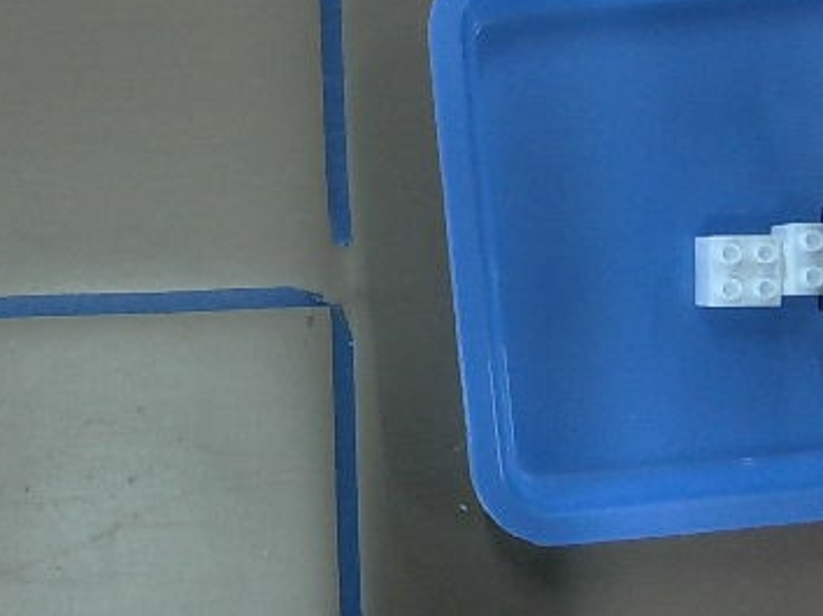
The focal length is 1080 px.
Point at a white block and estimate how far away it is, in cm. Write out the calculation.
Pixel: (740, 275)
Edges: (696, 270), (782, 270)
Size in the image = 782 - 696 = 86 px
True size: about 3.8 cm
Distance from the camera = focal length * true size / size in the image = 1080 * 3.8 / 86 = 47.7 cm
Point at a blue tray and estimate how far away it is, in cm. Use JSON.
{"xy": [647, 91], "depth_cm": 50.6}
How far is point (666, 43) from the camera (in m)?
0.506
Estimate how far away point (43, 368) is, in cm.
51.1
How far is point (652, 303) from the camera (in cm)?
50.7
